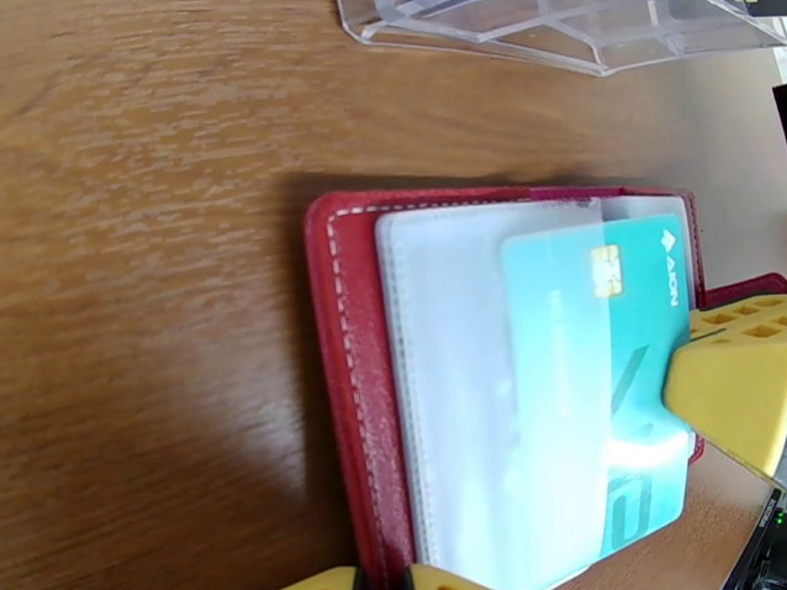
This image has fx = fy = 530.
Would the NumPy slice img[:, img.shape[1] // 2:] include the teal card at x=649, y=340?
yes
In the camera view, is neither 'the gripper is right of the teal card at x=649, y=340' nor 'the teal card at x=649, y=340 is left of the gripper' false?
no
